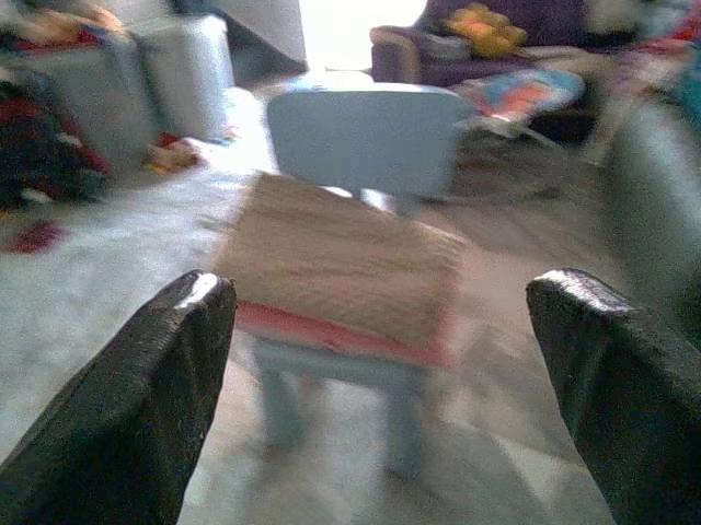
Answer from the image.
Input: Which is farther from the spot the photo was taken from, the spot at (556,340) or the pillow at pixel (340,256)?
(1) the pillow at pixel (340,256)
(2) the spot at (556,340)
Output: 1
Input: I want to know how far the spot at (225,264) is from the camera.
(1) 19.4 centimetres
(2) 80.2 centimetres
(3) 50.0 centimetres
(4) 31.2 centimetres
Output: 2
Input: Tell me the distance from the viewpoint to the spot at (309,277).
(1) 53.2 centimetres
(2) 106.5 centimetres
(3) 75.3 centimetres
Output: 3
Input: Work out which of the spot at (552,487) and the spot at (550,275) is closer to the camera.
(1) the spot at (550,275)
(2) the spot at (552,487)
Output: 1
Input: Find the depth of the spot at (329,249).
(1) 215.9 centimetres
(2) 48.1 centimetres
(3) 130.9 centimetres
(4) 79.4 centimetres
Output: 4
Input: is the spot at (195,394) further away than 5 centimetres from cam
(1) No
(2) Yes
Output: 2
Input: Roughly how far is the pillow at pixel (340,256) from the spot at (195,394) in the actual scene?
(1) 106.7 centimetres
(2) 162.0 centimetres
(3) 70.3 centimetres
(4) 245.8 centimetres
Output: 3
